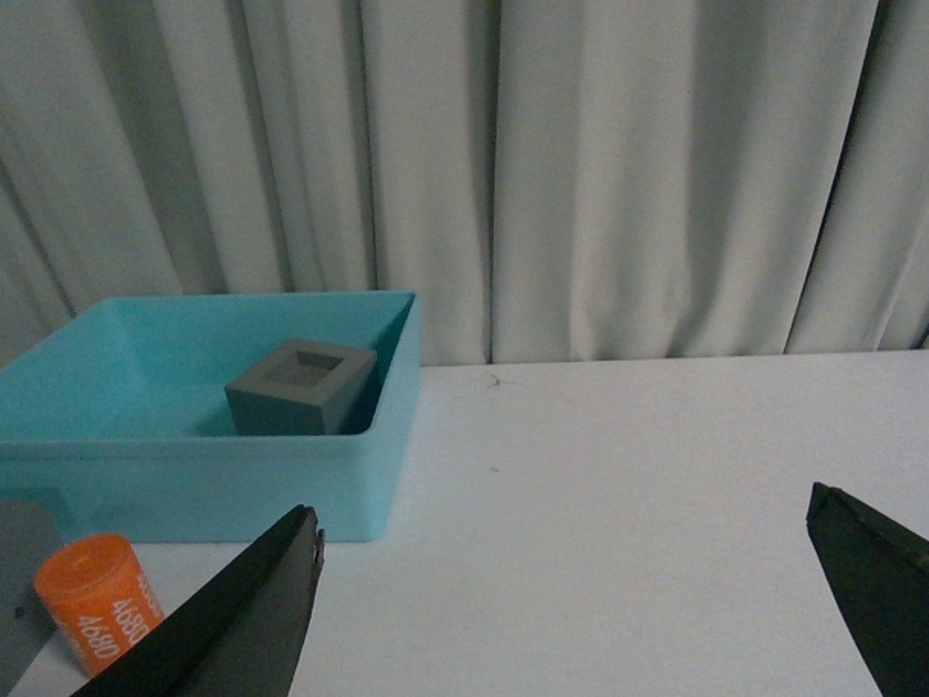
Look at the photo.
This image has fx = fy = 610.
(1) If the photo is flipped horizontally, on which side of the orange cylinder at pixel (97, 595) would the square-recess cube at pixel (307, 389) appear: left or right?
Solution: Left
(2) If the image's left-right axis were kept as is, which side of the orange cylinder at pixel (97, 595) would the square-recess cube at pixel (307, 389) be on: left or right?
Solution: Right
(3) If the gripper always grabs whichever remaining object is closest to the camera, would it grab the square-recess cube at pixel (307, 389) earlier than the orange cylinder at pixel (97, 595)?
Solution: No
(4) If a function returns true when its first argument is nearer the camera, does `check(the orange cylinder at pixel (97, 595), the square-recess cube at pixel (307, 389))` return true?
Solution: Yes
